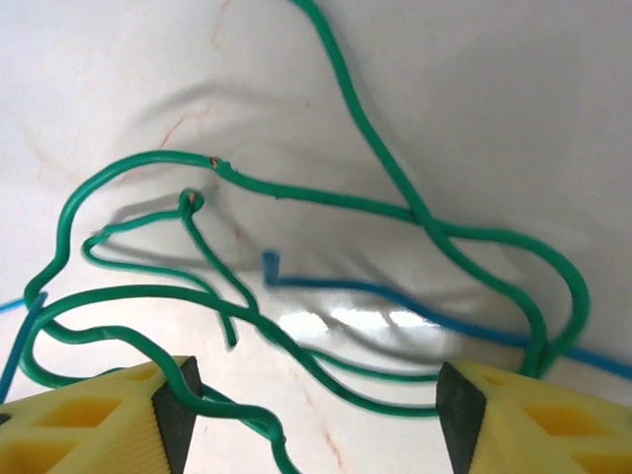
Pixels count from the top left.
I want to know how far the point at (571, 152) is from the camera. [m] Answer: 0.075
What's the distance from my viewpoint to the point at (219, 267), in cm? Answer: 11.8
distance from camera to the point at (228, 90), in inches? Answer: 3.9
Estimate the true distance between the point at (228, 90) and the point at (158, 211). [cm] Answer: 4.6
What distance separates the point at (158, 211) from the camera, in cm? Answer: 12.2
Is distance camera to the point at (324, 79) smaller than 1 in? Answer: No.
